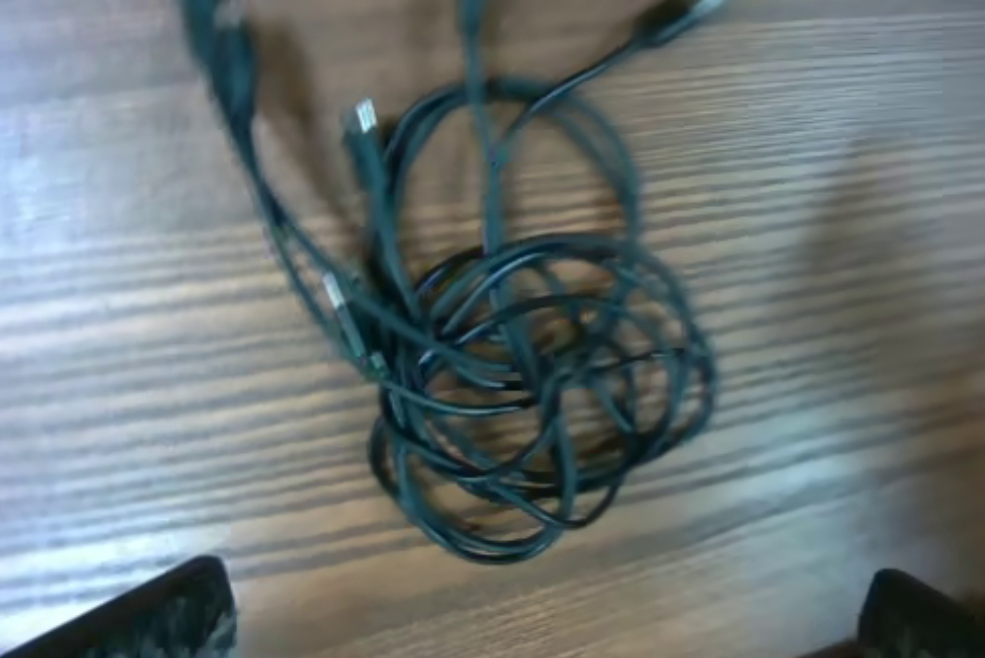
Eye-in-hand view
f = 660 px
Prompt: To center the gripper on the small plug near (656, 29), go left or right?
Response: Right!

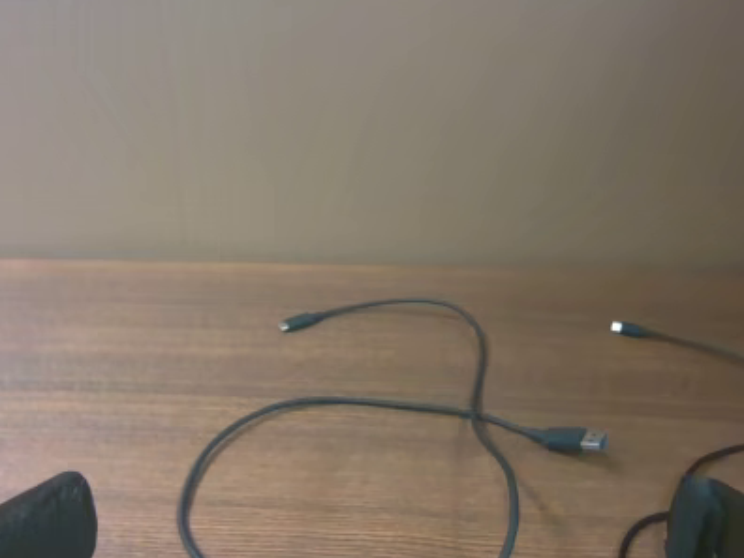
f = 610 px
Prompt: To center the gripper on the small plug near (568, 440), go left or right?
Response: Right!

